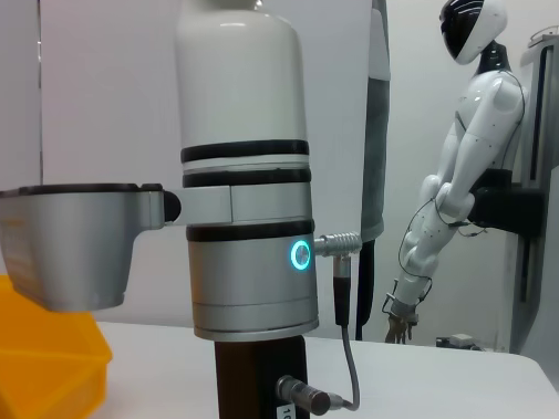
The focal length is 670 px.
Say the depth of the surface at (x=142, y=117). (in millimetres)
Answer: 829
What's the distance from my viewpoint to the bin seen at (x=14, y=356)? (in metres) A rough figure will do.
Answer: 0.54
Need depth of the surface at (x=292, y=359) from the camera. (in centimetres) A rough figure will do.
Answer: 33
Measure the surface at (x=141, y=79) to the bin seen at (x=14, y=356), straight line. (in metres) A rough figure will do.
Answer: 0.40
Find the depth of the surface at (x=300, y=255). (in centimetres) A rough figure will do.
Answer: 32
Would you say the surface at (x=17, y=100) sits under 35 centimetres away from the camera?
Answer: no
